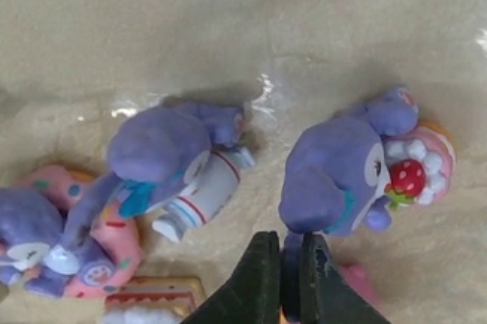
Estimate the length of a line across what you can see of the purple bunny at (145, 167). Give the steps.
True size ~ 2.7 cm
Edges: (119, 130), (168, 199)
Size in the image = sqrt((168 - 119)**2 + (199 - 130)**2) = 85 px
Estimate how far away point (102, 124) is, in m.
0.23
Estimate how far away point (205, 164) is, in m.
0.20
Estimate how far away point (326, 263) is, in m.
0.12
